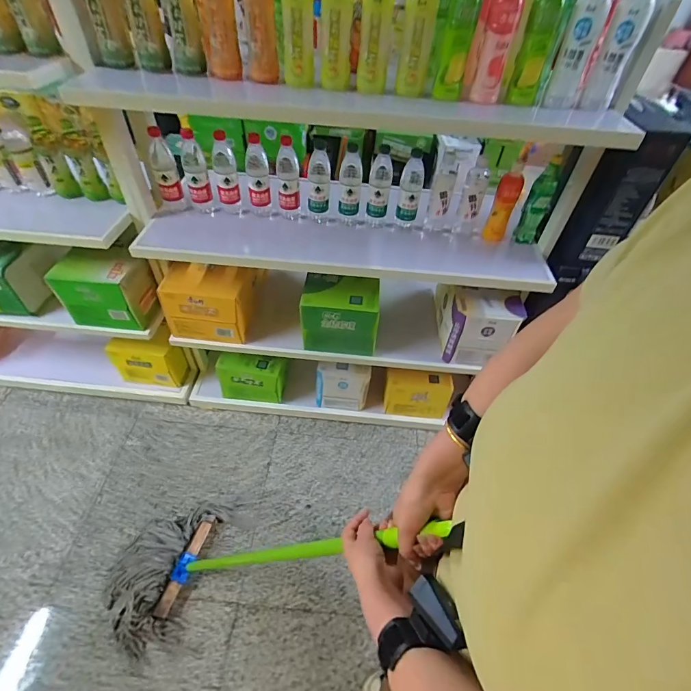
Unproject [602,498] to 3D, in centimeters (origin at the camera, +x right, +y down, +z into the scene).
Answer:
(12.5, 7.4, 18.6)

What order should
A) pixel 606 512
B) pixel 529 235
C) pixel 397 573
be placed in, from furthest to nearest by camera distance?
1. pixel 529 235
2. pixel 397 573
3. pixel 606 512

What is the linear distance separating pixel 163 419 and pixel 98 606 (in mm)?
640

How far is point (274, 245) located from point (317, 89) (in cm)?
49.2

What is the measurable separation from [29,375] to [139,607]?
1089 millimetres

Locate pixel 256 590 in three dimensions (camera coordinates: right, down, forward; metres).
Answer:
(-0.275, 0.762, 1.186)

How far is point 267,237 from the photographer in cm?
121.3

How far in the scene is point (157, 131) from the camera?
98.9 cm

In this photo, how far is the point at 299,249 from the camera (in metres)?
1.253

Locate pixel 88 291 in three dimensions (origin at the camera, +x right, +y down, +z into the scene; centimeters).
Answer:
(-79.4, -16.8, 118.1)

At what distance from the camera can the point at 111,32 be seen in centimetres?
78.6

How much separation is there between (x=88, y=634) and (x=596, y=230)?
1.794 meters

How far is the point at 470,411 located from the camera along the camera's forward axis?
45.2 centimetres

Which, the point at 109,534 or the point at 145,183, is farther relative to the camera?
the point at 109,534

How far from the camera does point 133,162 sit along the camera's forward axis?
1051 mm

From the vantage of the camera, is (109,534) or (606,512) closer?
(606,512)

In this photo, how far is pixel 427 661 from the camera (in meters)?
0.361

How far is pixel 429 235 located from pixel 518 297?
1.092 ft

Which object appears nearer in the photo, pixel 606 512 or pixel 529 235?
pixel 606 512

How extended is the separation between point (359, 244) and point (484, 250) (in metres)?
0.386

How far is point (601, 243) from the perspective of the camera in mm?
1010

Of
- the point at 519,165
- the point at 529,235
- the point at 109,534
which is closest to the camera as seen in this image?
the point at 519,165

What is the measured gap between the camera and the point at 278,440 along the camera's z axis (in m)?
1.531
